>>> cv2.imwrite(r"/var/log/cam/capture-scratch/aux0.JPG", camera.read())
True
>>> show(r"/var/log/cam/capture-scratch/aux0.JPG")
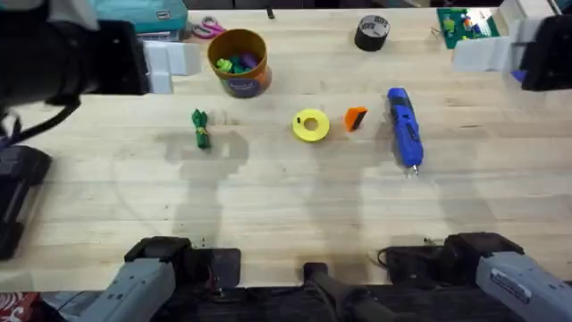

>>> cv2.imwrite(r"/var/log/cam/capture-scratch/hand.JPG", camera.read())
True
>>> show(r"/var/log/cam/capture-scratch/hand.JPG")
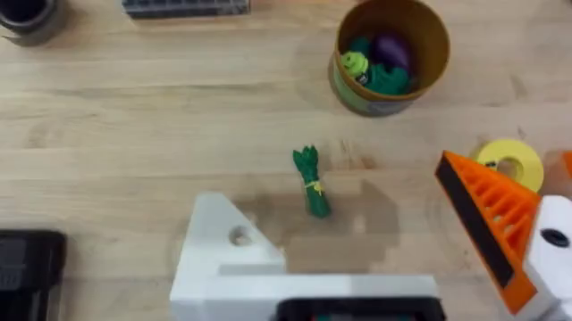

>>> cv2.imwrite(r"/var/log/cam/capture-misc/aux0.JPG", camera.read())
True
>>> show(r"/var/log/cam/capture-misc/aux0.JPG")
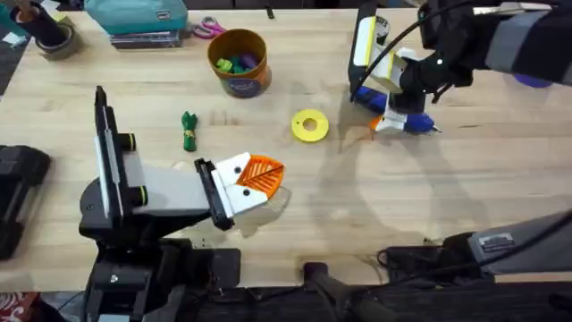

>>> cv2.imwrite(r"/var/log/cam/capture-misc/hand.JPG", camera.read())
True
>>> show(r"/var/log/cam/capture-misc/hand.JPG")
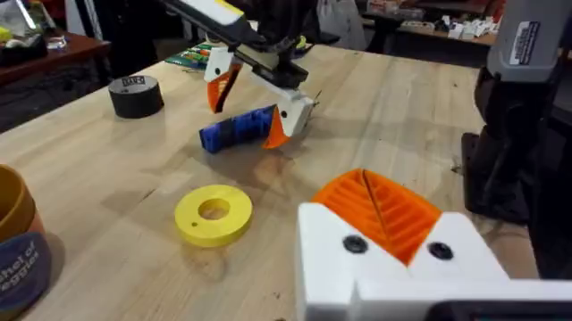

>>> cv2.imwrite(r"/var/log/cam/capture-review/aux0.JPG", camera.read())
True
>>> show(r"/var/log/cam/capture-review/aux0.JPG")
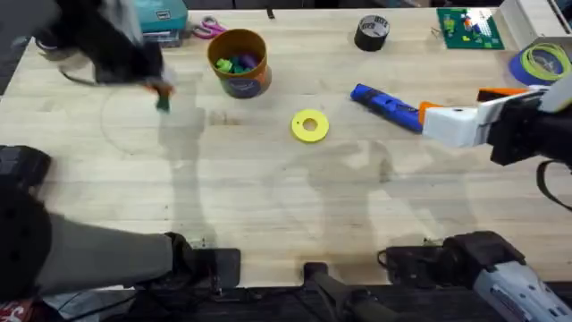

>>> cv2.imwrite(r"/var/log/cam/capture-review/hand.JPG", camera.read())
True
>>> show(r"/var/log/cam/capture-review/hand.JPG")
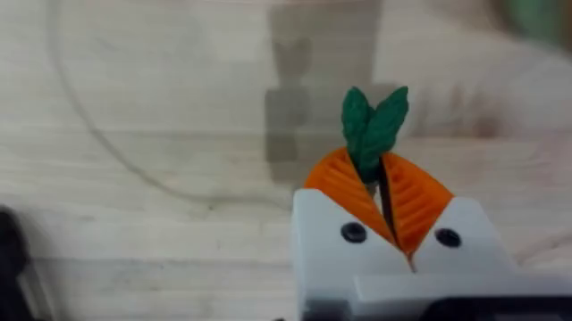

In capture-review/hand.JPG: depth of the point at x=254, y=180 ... 294mm
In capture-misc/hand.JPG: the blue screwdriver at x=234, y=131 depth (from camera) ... 510mm
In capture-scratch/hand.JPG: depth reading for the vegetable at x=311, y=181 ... 457mm
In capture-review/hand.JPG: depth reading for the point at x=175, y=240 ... 315mm
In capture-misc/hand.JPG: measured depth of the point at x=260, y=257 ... 349mm
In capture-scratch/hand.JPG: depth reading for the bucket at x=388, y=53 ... 458mm
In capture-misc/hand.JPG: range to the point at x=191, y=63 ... 825mm
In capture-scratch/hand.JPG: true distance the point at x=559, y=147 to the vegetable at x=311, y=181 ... 358mm
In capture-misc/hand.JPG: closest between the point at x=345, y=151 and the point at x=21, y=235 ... the point at x=21, y=235
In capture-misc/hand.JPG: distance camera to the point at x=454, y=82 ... 769mm
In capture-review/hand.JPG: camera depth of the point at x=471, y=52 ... 253mm
